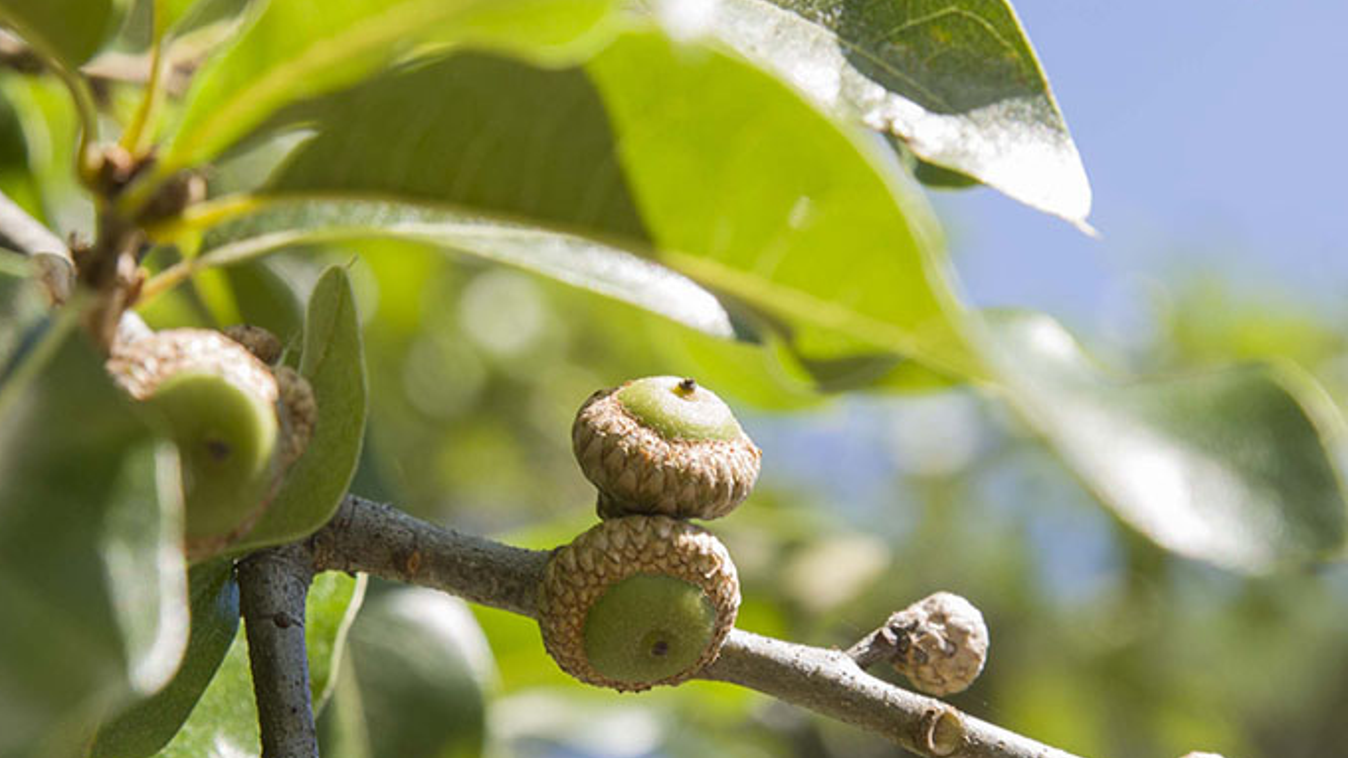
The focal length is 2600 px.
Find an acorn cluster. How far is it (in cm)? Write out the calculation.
Position in the image: (650, 539)
Endpoints: (618, 689), (681, 380)
Apparent size = √((681 - 618)² + (689 - 380)²) = 315 px
Physical size ≈ 2.8 cm
Depth = focal length · physical size / apparent size = 2600 · 2.8 / 315 = 23.1 cm
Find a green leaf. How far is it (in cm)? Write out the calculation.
Position in the image: (640, 187)
Endpoints: (301, 115), (937, 246)
Apparent size = √((937 - 301)² + (246 - 115)²) = 649 px
Physical size ≈ 4.9 cm
Depth = focal length · physical size / apparent size = 2600 · 4.9 / 649 = 19.6 cm
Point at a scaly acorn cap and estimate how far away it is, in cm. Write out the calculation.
Position in the image: (218, 424)
Endpoints: (173, 329), (262, 513)
Apparent size = √((262 - 173)² + (513 - 329)²) = 204 px
Physical size ≈ 1.6 cm
Depth = focal length · physical size / apparent size = 2600 · 1.6 / 204 = 20.4 cm
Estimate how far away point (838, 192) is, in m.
0.19
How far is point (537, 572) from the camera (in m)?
0.23
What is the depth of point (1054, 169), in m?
0.24
